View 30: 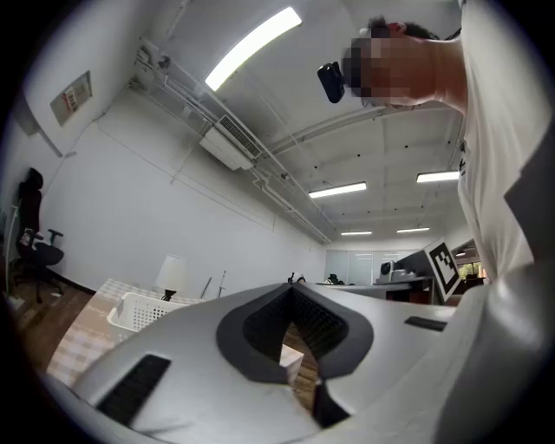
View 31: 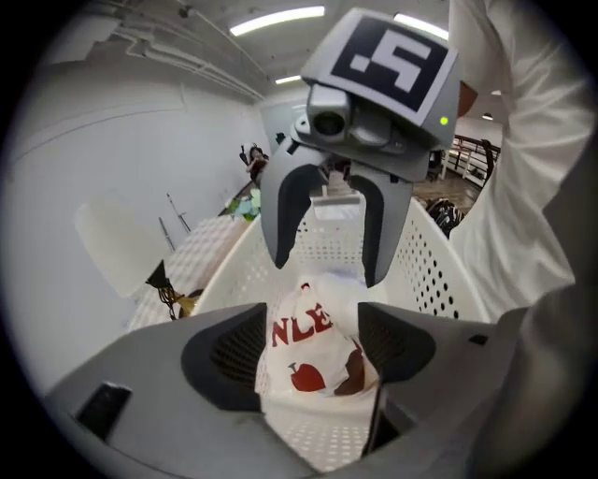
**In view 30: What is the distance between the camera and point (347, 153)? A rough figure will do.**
2.2 m.

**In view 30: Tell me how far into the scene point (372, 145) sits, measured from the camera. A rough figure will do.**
1.9 m.

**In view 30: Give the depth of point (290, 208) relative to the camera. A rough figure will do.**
3.4 m.

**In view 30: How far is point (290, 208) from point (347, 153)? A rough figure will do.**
1.9 m.

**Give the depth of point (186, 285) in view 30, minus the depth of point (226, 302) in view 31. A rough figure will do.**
1.5 m.

